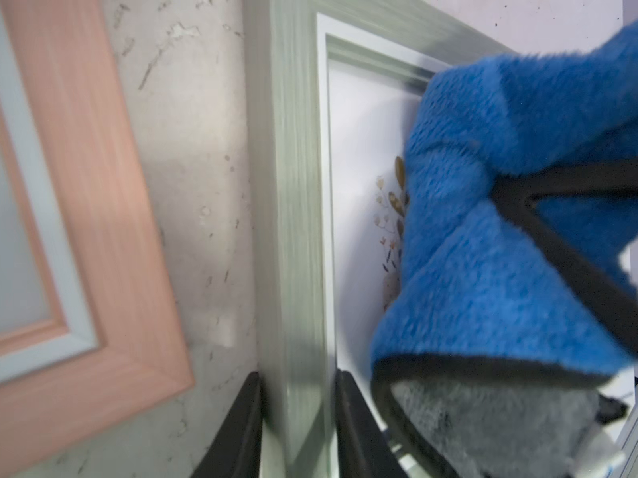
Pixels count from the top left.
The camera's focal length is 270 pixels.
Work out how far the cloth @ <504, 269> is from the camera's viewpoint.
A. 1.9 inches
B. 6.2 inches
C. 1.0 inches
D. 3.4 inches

D

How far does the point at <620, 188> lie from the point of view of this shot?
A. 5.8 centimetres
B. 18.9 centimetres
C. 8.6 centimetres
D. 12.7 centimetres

C

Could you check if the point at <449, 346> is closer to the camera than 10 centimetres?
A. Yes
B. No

A

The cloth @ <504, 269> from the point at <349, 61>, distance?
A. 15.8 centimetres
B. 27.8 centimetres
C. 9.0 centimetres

C

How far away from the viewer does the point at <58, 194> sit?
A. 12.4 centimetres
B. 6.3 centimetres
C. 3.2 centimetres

B

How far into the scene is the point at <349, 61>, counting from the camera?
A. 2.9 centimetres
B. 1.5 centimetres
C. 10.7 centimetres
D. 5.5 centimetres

C

